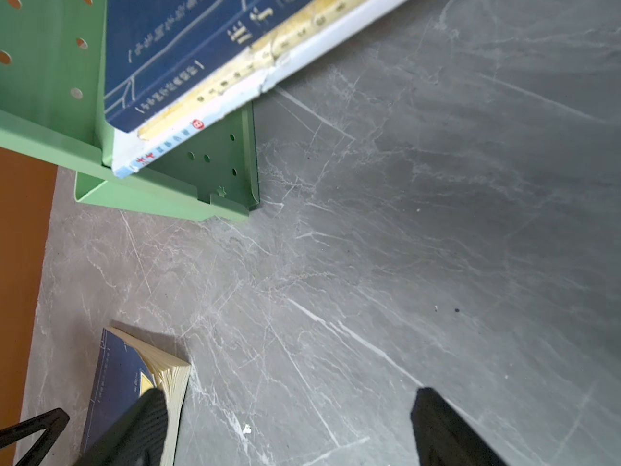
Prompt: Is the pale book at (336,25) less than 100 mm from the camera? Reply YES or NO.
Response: YES

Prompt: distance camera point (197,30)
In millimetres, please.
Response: 91 mm

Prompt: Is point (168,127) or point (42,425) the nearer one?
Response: point (168,127)

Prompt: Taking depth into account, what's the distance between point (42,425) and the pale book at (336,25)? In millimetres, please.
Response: 336 mm

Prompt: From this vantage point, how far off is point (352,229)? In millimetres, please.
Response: 217 mm

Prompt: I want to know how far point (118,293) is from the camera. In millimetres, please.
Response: 345 mm

